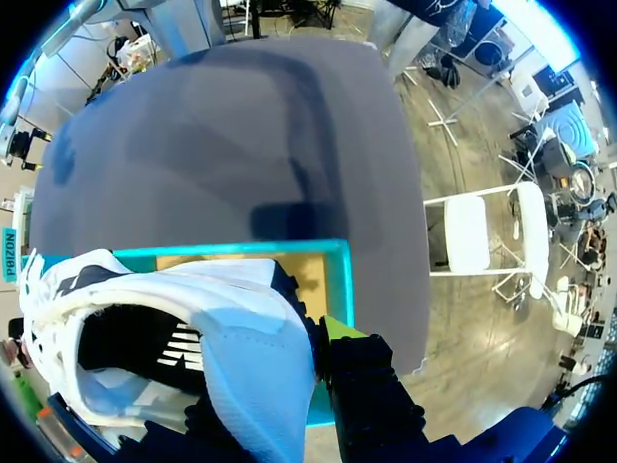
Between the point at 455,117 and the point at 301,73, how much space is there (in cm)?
181.6

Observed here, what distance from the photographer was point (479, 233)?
834 mm

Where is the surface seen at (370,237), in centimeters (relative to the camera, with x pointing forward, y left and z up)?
(41.2, -12.6, -1.3)

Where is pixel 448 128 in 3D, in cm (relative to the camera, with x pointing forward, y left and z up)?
(134.4, -119.3, 88.5)

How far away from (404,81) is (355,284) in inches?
75.97

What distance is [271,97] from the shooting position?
1.397 feet

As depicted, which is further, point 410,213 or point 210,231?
point 410,213

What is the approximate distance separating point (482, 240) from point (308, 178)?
3.351 feet

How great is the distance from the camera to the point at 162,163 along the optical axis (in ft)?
1.275

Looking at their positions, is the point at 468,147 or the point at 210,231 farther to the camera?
the point at 468,147

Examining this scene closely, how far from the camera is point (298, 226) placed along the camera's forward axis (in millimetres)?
402

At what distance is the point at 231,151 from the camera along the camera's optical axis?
0.405 metres

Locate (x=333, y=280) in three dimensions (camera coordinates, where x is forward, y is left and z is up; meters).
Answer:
(0.331, -0.041, -0.079)

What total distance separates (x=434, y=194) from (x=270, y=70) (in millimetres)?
1324

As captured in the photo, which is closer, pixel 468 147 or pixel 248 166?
pixel 248 166

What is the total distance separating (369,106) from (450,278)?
1.363 m

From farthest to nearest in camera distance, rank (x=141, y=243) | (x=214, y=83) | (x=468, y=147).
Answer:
(x=468, y=147) → (x=214, y=83) → (x=141, y=243)

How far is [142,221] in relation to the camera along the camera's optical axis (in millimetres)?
372

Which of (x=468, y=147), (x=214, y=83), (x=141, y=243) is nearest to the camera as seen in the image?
(x=141, y=243)

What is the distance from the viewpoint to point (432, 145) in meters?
1.334

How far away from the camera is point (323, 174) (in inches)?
16.42

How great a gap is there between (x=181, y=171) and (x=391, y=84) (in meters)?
0.601

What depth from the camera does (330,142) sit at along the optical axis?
1.398 ft
